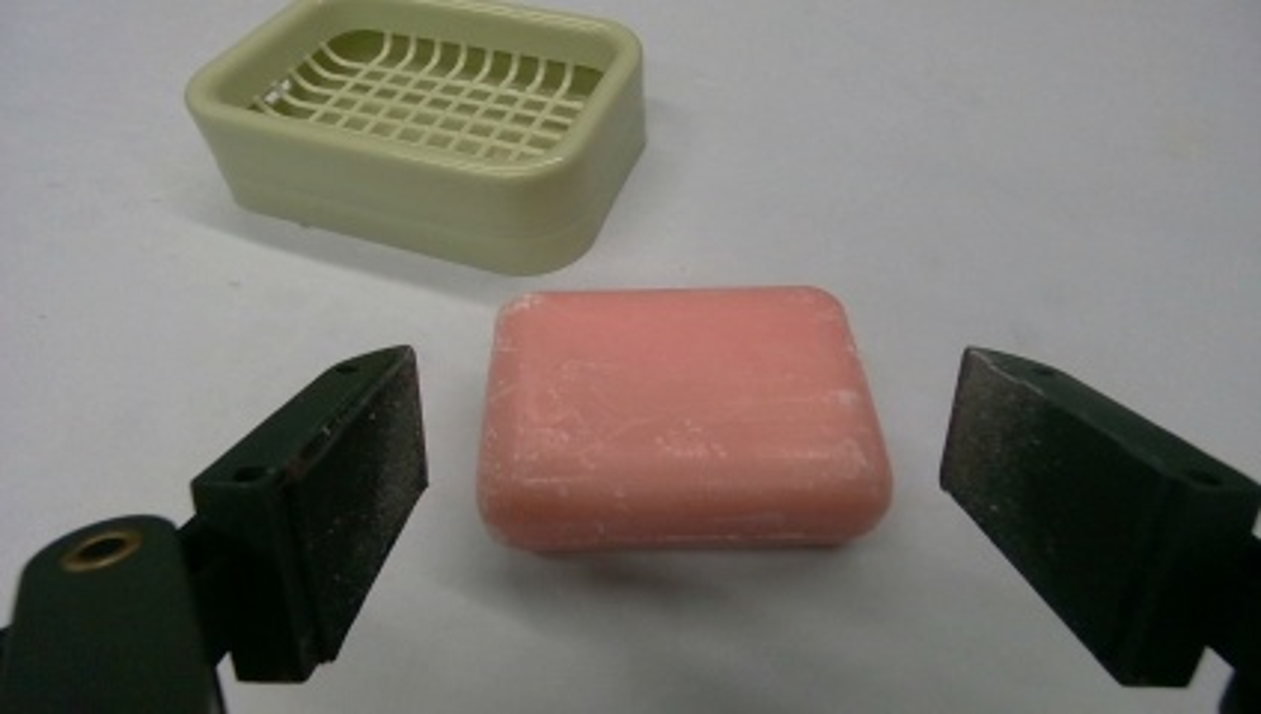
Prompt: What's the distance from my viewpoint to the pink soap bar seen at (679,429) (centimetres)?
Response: 11.8cm

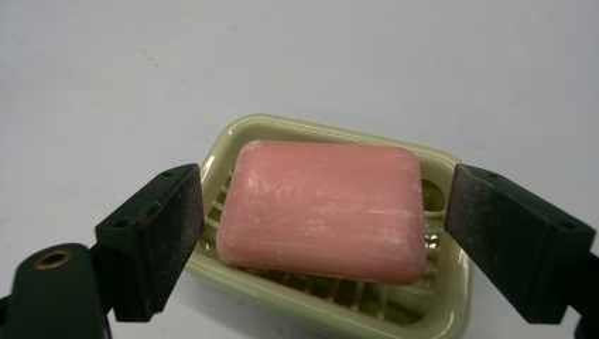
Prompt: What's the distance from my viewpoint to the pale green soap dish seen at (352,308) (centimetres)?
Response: 11.1cm

